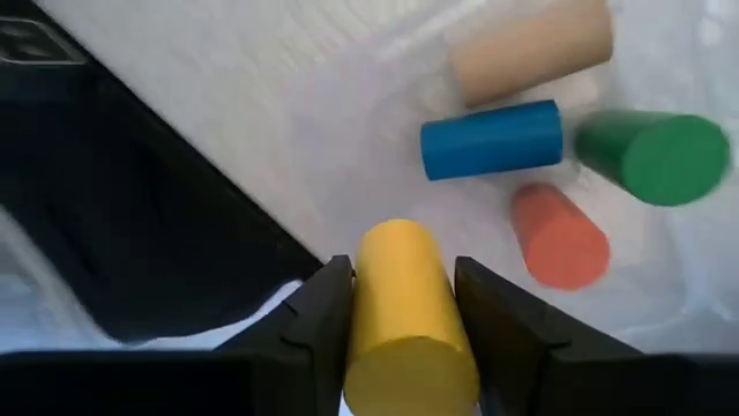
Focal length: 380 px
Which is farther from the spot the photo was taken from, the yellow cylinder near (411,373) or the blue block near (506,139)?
the blue block

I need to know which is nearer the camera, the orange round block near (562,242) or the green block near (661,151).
the green block

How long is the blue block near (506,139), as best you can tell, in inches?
2.3 in

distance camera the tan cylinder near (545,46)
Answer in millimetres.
152 mm

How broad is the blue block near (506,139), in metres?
0.027 m

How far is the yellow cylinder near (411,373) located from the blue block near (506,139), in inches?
4.6 in

